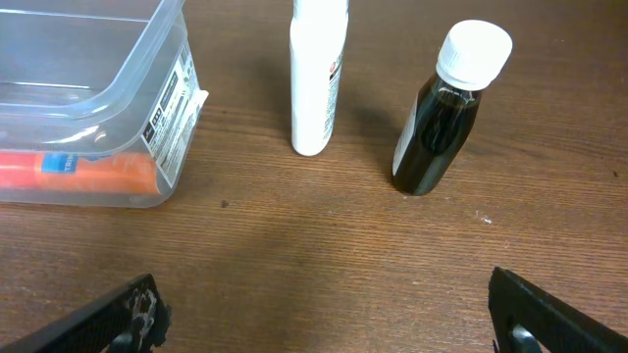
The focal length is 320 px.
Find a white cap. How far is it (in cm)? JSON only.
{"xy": [476, 49], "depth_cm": 14.9}
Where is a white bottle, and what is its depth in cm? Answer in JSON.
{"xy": [321, 57], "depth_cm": 17.5}
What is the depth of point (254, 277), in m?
0.195
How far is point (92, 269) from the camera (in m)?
0.195
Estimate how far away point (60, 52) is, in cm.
23.0
